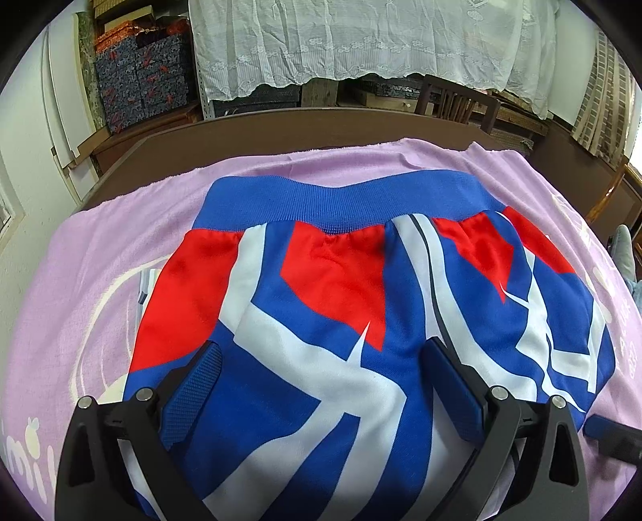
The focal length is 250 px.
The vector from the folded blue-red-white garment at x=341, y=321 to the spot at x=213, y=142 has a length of 14 inches.
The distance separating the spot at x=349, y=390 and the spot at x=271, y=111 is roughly 20 inches.
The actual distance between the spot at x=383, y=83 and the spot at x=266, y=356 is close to 46 inches.
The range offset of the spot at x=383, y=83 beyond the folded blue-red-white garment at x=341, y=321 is 28 inches.
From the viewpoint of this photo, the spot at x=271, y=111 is 17 inches away.
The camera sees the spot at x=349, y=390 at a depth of 3 inches.
